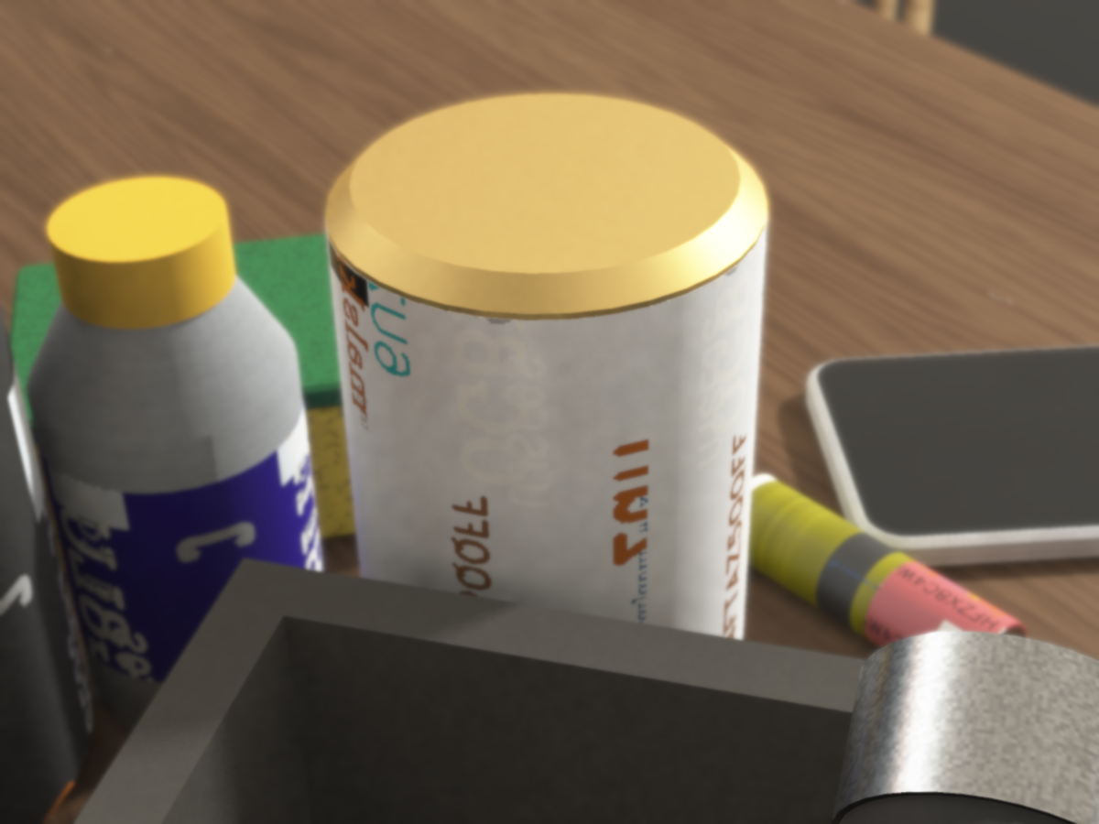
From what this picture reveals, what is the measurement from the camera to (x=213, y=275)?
0.980ft

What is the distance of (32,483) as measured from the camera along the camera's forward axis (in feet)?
0.976

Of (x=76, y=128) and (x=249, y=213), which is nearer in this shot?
(x=249, y=213)

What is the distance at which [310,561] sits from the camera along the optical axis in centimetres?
33.6

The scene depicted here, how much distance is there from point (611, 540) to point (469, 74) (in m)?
0.356

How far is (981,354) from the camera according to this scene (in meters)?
0.429

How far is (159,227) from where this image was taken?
297mm

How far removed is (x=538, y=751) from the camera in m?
0.255

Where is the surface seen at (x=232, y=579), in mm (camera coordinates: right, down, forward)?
(-47, 25, 260)

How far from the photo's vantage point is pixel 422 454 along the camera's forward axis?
10.15 inches

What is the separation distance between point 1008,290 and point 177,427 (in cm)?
25.4

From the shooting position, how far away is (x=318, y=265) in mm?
405

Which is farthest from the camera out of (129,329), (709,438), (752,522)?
(752,522)

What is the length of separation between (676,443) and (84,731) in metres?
0.136

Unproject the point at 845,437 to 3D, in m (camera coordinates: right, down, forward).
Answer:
(0.067, 0.006, 0.402)

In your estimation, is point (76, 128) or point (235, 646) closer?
point (235, 646)

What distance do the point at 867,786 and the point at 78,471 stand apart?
178 mm
